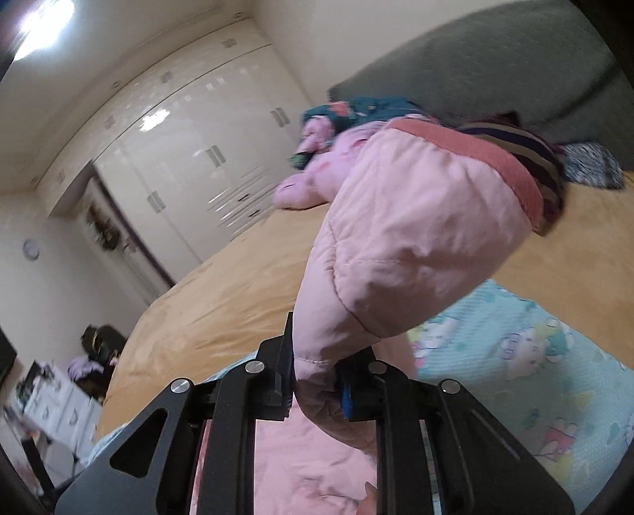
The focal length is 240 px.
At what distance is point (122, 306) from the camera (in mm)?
2460

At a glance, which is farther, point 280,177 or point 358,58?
point 280,177

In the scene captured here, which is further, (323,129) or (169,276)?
(169,276)

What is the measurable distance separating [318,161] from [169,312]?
1101mm

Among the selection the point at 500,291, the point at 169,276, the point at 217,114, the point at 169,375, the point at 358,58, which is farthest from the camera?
the point at 169,276

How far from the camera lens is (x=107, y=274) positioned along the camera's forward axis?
246.6 cm

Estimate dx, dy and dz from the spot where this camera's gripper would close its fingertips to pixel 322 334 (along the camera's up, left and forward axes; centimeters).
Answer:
(1.4, -0.1, -5.9)

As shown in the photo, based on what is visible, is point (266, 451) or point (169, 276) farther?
point (169, 276)

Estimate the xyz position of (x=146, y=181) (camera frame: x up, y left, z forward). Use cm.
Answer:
(82.6, 176.4, 200.5)

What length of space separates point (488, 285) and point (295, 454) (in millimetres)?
394

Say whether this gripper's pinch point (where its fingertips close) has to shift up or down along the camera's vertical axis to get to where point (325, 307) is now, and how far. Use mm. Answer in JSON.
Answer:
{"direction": "up", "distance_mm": 23}

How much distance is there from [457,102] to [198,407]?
47.51 inches

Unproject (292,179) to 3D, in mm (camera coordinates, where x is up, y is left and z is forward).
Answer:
(467, 128, 1351)

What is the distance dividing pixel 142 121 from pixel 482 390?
3.041 m

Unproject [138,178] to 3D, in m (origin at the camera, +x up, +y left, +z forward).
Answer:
(0.867, 1.855, 1.957)

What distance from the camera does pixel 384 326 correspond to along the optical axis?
63 mm

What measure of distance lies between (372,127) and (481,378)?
30.88 inches

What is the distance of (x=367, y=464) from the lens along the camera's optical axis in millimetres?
192

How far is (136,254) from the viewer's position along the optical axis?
237.8 centimetres

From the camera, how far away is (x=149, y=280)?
2.624 m

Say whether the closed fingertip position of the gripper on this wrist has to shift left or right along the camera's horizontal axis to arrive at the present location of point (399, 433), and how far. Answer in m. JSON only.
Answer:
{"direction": "right", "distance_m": 0.020}

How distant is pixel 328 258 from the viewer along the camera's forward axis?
0.075 metres

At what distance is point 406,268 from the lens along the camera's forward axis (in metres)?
0.055

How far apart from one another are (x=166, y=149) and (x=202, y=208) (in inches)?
30.67

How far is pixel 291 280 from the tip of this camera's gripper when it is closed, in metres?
0.599

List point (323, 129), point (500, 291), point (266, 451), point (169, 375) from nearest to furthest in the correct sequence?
point (266, 451)
point (500, 291)
point (169, 375)
point (323, 129)

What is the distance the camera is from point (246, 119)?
216.6 cm
